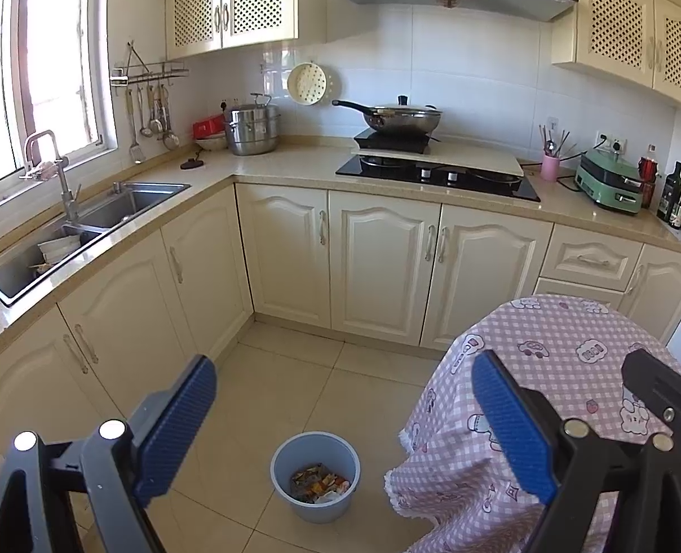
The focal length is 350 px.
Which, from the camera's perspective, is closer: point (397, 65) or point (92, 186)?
point (92, 186)

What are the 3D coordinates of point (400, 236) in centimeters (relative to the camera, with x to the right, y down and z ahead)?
(21.7, -14.4, 123.2)

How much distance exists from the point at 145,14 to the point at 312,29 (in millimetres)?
856

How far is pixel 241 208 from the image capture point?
1387 millimetres

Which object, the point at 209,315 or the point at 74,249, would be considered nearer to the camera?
the point at 74,249

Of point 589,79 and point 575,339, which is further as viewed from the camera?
point 589,79

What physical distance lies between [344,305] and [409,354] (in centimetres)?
38.7

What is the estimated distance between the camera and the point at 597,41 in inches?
30.90

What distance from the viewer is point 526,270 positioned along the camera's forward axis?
3.719 ft

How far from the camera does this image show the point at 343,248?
4.387 ft

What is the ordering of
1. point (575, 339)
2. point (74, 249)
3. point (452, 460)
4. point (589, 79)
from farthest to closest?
point (589, 79) > point (74, 249) > point (575, 339) > point (452, 460)

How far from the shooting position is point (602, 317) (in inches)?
26.03

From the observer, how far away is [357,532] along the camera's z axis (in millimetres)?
880

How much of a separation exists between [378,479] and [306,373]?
1.915ft

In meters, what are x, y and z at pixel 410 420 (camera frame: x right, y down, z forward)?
(0.176, 0.368, 0.819)

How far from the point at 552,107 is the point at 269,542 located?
6.699 feet

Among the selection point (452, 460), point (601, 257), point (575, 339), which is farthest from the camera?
point (601, 257)

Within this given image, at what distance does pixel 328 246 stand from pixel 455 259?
48.7 cm

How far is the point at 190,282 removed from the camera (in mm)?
1179

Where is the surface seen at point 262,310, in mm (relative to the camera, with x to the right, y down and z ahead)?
(-383, 169, 1684)

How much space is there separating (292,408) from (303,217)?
29.96 inches

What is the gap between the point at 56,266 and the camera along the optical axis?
70.4 cm

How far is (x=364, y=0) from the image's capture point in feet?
3.939
